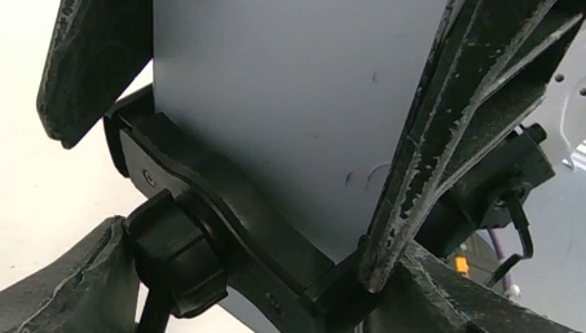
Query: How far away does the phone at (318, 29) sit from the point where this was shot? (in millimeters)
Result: 102 mm
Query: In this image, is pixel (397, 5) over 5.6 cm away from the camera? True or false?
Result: true
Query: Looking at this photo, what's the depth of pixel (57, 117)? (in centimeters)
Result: 11.9 cm
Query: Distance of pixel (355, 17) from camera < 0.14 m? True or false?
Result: true
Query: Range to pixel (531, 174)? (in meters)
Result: 0.414 m
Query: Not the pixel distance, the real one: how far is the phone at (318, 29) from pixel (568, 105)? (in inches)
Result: 13.7 in
